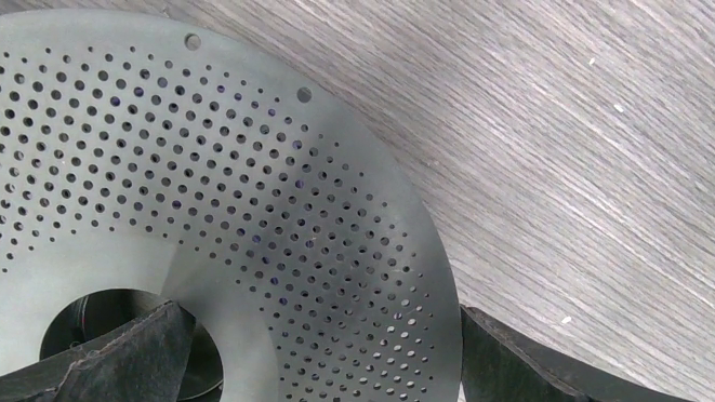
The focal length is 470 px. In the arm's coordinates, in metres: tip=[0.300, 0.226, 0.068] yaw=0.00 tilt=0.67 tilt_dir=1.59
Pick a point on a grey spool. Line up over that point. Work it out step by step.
Grey spool: pixel (109, 153)
Going straight down, the gripper lands at: (320, 313)
Gap right in the picture ≈ -0.054 m
Gap up in the picture ≈ 0.049 m
Picture right, in the arm's axes = (cos(yaw), sin(yaw)) = (cos(0.00), sin(0.00)) = (1.000, 0.000)
Picture up, in the arm's axes = (-sin(yaw), cos(yaw)) = (0.000, 1.000)
Move = gap right · picture right + gap up · picture up = -0.054 · (1.000, 0.000) + 0.049 · (0.000, 1.000) = (-0.054, 0.049) m
Target = tip + move = (0.300, 0.226) + (-0.054, 0.049) = (0.246, 0.275) m
Distance to move = √((-0.054)² + 0.049²) = 0.073 m
Lined up before the move (within 0.02 m)? 0.073 ≥ 0.02, so no
